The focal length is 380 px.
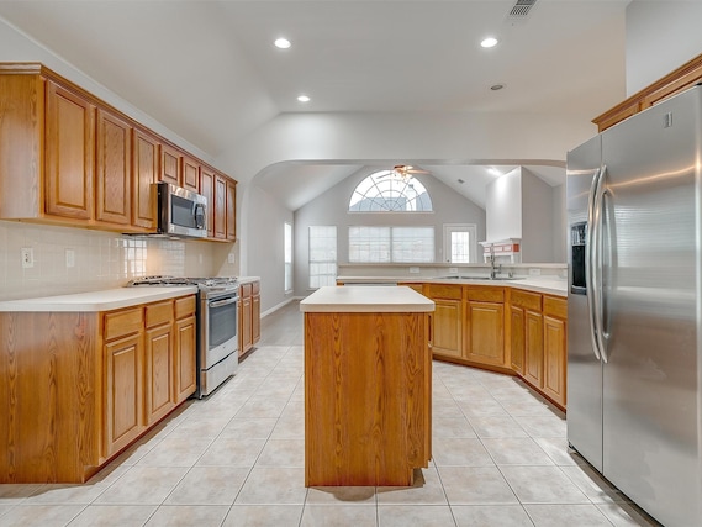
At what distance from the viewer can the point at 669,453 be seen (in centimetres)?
138

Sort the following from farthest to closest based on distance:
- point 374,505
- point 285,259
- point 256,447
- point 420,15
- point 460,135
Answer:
point 285,259, point 460,135, point 420,15, point 256,447, point 374,505

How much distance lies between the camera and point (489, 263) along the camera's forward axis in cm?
444

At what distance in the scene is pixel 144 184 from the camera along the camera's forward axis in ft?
9.55

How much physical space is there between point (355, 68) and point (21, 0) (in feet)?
7.67

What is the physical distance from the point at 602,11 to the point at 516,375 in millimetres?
2975

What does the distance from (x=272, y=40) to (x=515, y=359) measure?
3.42 metres

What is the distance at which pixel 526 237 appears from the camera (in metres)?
7.21

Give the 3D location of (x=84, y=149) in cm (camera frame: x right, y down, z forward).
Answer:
(-153, -65, 224)

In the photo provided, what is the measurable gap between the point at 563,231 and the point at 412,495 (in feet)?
21.9

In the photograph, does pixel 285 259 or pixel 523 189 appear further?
pixel 285 259

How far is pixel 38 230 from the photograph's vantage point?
7.47 ft

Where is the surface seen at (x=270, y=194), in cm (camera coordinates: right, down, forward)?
(-161, -139, 773)

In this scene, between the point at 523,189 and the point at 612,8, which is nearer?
the point at 612,8

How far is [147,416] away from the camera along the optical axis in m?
2.36

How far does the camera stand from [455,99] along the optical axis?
4.11 meters

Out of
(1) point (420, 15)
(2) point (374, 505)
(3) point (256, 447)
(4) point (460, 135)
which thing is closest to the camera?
(2) point (374, 505)

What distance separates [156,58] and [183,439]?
2.71 meters

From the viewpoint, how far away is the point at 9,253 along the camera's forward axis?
209 cm

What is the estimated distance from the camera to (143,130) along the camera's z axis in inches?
114

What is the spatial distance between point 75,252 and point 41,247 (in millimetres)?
282

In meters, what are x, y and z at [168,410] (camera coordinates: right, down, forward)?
(-1.23, 1.00, 2.63)

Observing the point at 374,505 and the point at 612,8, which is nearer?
the point at 374,505
